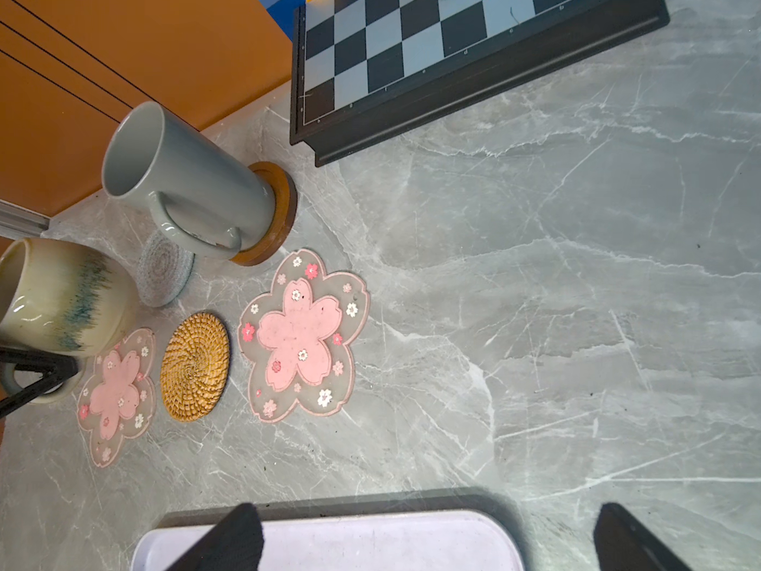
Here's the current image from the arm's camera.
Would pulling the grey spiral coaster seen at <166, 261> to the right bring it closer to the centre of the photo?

Yes.

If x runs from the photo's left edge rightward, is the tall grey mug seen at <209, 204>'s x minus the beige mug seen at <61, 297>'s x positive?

Yes.

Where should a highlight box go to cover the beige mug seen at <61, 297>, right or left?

Left.

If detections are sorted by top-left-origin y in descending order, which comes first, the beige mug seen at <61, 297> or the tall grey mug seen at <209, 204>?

The beige mug.

